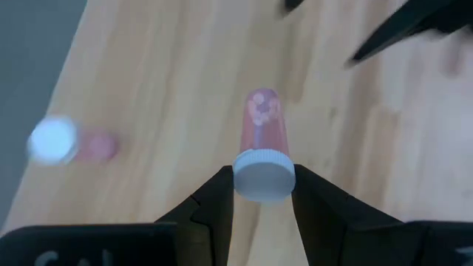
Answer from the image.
<question>Would a block dropped immediately to the image-left of the white cap near <263, 166> crowd the space between the white cap near <263, 166> and the small pink translucent pill bottle near <61, 143>?</question>
<answer>Yes</answer>
<question>Counting items across the picture from one side, which side, right or left, should you count from for the small pink translucent pill bottle near <61, 143> to be counted after the white cap near <263, 166>?</question>
<answer>Right</answer>
<question>To touch the white cap near <263, 166>, would the camera have to travel farther than the small pink translucent pill bottle near <61, 143> is from it?</question>
<answer>No</answer>
